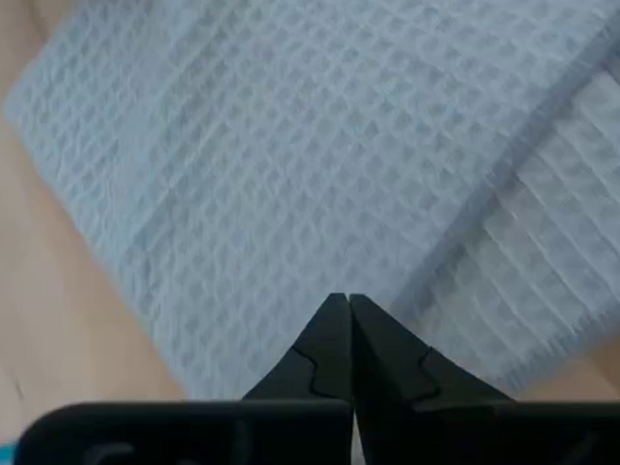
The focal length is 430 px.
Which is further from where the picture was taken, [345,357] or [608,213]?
[608,213]

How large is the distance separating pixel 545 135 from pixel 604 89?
2.0 cm

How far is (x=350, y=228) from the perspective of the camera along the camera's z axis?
0.472ft

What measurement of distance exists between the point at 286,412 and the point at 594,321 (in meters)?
0.115

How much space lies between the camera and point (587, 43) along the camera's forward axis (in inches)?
4.91

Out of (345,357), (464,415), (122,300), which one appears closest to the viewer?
(464,415)

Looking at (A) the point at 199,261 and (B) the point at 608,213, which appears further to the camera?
(A) the point at 199,261

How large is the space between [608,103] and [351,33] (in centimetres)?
8.3

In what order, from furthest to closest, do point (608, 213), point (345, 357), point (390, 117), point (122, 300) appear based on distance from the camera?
1. point (122, 300)
2. point (390, 117)
3. point (608, 213)
4. point (345, 357)

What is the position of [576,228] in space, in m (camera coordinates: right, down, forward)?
(0.076, -0.001, 0.121)

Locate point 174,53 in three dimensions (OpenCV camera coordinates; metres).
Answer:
(-0.056, -0.074, 0.178)

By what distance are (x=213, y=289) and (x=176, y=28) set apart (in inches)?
4.31

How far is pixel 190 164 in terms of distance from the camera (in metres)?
0.169

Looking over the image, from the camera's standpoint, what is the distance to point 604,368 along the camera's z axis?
11.5 cm

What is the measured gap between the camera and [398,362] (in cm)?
7.0

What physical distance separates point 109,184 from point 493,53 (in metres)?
0.155

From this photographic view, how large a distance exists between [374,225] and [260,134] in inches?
2.18

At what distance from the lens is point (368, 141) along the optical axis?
0.145 metres

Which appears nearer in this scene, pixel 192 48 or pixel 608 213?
pixel 608 213

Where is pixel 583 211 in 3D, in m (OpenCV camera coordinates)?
(0.078, -0.006, 0.121)

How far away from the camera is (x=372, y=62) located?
0.147 metres

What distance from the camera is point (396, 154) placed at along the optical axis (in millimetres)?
141

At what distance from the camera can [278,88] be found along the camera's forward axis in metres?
0.159
